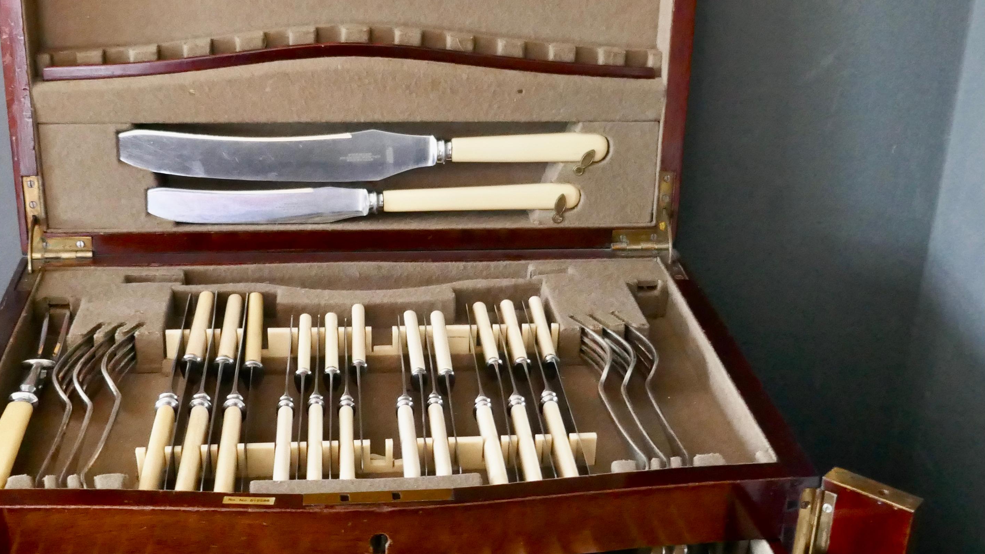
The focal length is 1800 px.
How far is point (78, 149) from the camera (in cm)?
116.0
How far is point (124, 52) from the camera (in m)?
1.162
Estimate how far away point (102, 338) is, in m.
1.108
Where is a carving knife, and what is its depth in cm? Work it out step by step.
Position in the image: (343, 155)
Endpoints: (119, 155), (606, 151)
Apparent size = √((606 - 119)² + (155 - 151)²) = 487 px
Physical size ≈ 31.6 cm
Distance from the camera = focal length × physical size / apparent size = 1800 × 31.6 / 487 = 116.8 cm
